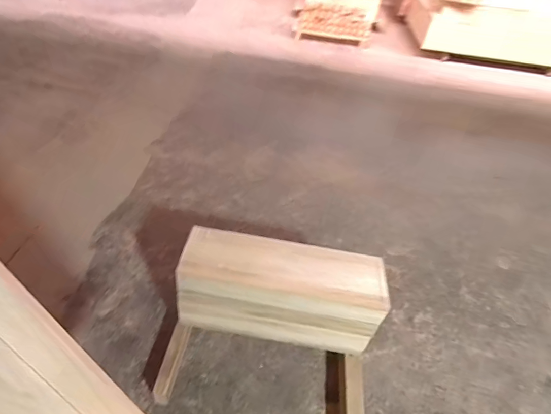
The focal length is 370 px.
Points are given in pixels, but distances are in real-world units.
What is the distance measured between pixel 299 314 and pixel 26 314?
111.9 centimetres

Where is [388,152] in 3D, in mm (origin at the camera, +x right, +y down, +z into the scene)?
(820, -401, 2756)

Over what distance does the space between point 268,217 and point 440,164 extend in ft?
4.451

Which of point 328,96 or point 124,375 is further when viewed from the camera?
point 328,96

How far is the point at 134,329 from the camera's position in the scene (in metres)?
1.522

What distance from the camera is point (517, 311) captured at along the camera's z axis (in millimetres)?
1844

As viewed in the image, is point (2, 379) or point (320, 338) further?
point (320, 338)

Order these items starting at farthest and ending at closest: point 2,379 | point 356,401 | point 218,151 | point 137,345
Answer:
point 218,151 → point 137,345 → point 356,401 → point 2,379

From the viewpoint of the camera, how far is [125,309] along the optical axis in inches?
62.69

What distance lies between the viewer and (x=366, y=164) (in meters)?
2.684

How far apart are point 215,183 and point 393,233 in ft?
3.715

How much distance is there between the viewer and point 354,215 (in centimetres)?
226.1

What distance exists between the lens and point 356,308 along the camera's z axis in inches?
49.63

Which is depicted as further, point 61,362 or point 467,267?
point 467,267

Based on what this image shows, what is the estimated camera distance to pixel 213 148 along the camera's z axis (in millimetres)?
2659

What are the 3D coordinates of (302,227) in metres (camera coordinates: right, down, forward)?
(0.144, 0.113, 2.080)

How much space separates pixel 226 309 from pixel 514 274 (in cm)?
157.9

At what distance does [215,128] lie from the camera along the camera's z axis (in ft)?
9.138

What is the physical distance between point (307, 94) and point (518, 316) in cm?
189.2

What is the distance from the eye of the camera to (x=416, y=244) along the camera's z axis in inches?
84.74

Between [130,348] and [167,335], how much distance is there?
0.158m

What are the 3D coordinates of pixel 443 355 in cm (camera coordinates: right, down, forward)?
(70.2, 62.4, 158.6)

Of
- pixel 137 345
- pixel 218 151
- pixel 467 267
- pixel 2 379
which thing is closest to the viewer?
pixel 2 379
